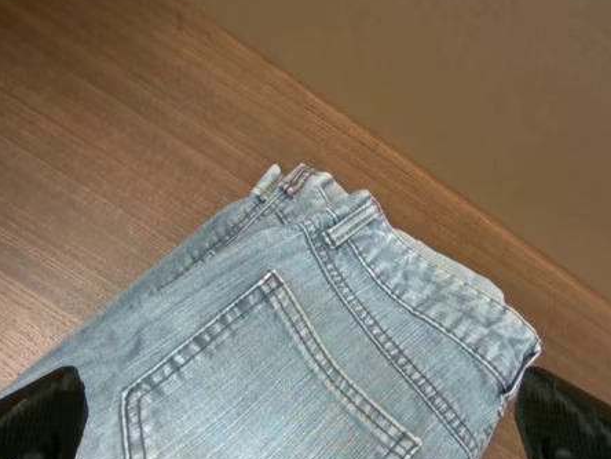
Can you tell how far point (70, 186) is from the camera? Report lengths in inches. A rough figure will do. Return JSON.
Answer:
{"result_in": 12}
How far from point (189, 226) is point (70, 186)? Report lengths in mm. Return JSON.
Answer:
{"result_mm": 82}
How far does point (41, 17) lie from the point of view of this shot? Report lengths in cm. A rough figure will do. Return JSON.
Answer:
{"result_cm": 35}
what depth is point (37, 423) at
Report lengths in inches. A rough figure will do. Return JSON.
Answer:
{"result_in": 3}
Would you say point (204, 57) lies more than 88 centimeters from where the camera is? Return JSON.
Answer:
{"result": false}
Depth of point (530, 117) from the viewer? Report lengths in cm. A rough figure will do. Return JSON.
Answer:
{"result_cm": 31}
